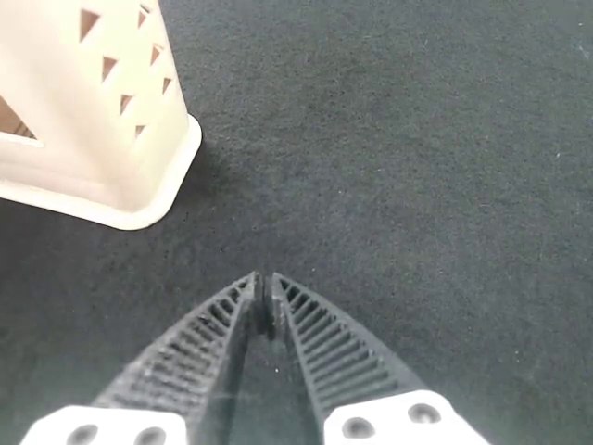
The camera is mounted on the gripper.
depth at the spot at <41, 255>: 0.18 metres.
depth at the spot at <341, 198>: 0.19 metres.
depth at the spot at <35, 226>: 0.18 metres.
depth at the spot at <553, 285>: 0.18 metres.
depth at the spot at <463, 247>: 0.18 metres.
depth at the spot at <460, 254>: 0.18 metres.
